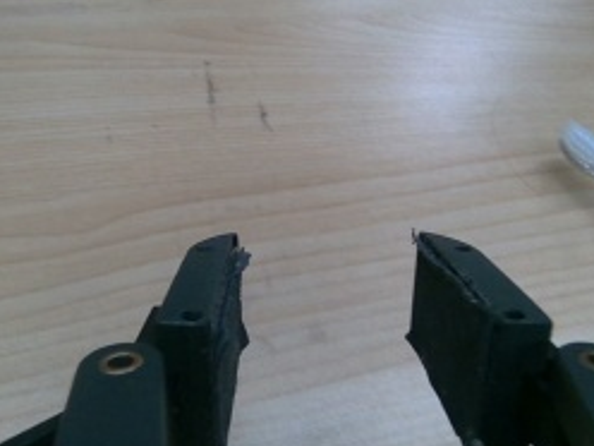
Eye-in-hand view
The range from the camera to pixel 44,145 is 7.9 in.
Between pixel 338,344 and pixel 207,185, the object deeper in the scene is pixel 207,185.
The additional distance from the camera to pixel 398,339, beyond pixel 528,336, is 3.6 in.
